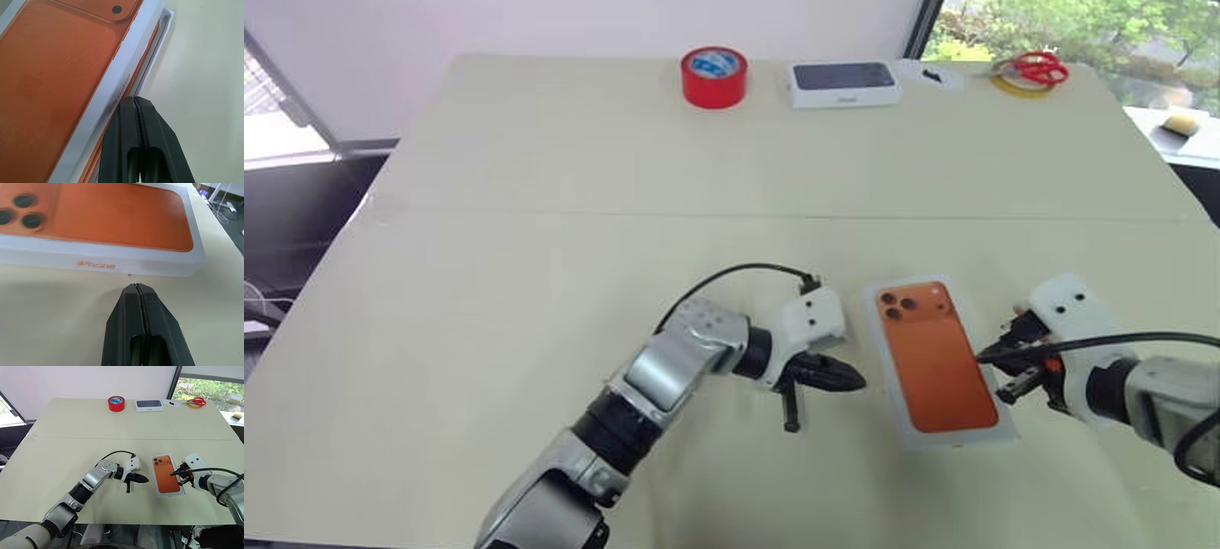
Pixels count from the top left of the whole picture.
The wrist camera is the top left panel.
Between the spot at pixel (29,47) and the white box @ (150,63), the nearer to the camera turns out to be the spot at pixel (29,47).
For the spot at pixel (152,35) versus the spot at pixel (34,157), the deeper object is the spot at pixel (152,35).
The image puts the spot at pixel (59,103) at a depth of 8.3cm.
In this image, the depth of the spot at pixel (26,65) is roughly 8.9cm.
